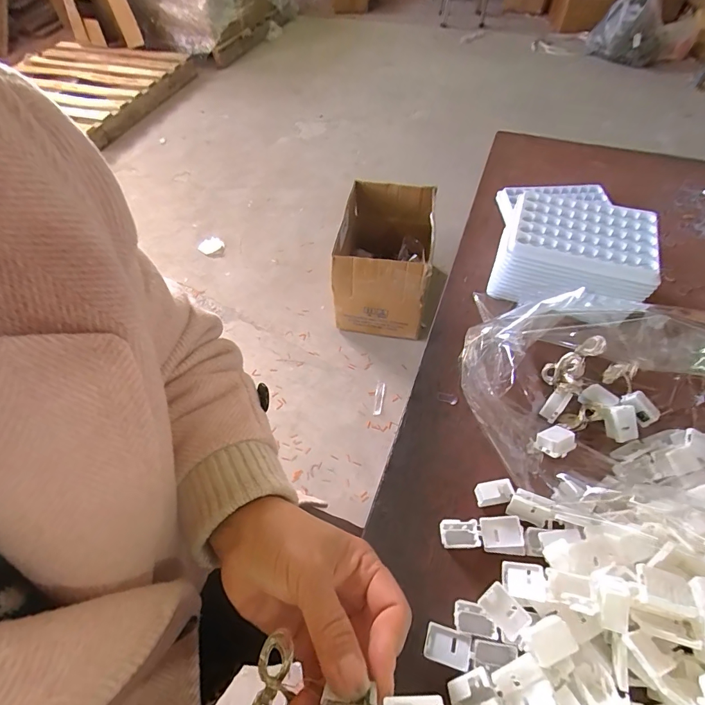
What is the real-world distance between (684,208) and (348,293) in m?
0.78

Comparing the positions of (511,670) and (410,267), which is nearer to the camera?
(511,670)

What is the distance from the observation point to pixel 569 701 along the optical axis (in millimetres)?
216

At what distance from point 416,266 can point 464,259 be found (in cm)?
61.5

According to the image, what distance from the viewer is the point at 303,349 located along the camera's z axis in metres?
1.26

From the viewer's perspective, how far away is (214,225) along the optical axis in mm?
1633

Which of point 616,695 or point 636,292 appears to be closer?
point 616,695

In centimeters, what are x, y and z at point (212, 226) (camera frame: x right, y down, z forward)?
(-58.5, -52.6, 162.8)

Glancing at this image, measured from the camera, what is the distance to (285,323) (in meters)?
1.34

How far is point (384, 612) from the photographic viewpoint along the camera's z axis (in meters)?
0.21

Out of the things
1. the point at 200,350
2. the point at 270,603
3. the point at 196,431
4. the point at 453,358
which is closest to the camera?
the point at 270,603

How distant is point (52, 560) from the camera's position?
0.597 feet

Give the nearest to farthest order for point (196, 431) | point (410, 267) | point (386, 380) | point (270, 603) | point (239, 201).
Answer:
point (270, 603), point (196, 431), point (410, 267), point (386, 380), point (239, 201)

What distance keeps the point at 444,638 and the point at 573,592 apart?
3.37 inches

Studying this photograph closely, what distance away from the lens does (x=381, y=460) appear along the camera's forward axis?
107.6 cm

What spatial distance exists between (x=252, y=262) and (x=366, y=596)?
1.40m

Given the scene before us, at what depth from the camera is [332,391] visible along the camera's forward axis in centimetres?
117.1

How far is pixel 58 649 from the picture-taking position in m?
0.16

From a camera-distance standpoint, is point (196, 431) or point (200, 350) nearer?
point (196, 431)

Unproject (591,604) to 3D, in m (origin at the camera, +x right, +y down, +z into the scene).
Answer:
(0.138, 0.145, 0.225)

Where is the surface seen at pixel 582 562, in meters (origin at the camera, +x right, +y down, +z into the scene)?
(0.146, 0.133, 0.247)

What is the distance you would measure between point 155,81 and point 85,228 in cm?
272.6

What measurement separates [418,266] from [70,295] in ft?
3.06
